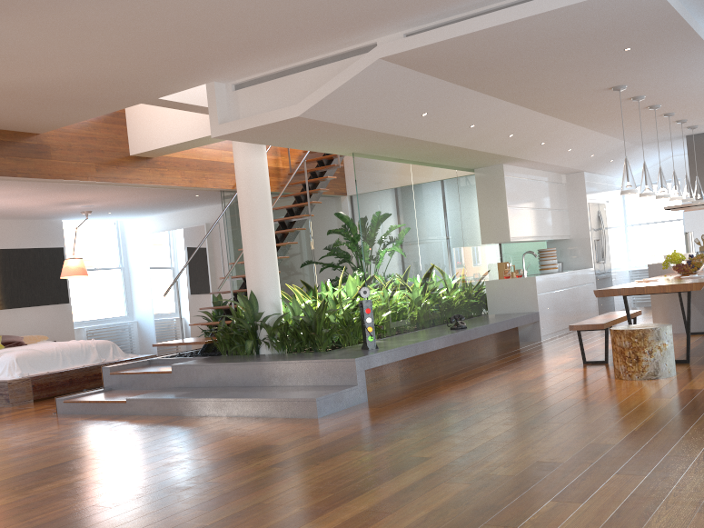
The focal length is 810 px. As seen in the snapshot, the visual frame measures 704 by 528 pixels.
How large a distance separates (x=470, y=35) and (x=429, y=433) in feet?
8.54

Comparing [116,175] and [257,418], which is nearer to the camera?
[257,418]

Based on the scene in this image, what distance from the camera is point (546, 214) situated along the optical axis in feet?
37.9

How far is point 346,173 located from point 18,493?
8.49 m

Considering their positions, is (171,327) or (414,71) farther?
(171,327)

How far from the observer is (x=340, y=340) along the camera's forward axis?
7986 millimetres

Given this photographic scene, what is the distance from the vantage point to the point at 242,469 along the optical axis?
4.52 m

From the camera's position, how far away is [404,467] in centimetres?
421

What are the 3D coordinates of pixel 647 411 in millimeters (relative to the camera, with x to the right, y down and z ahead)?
(1857, 928, 5111)

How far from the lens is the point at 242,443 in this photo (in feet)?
17.3

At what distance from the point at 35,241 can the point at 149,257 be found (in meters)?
1.87

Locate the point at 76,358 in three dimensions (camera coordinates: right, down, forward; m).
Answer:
(-3.37, 1.16, 9.70)

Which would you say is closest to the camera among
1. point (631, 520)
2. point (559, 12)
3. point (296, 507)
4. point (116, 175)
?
point (631, 520)

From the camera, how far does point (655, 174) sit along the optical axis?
46.8 feet

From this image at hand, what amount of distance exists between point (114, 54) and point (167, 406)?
2.97m

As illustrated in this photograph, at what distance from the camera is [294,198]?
11.3 metres

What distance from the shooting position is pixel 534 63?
20.8 feet

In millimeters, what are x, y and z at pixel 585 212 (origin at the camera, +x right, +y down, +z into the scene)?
(3507, -773, 12307)

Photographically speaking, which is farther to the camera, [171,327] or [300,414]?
[171,327]

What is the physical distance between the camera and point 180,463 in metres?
4.85

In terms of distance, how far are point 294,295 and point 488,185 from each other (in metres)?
2.88

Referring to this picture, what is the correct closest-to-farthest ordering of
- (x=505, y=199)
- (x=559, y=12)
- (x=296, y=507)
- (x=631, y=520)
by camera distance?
1. (x=631, y=520)
2. (x=296, y=507)
3. (x=559, y=12)
4. (x=505, y=199)

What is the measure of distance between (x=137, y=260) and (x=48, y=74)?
25.2 ft
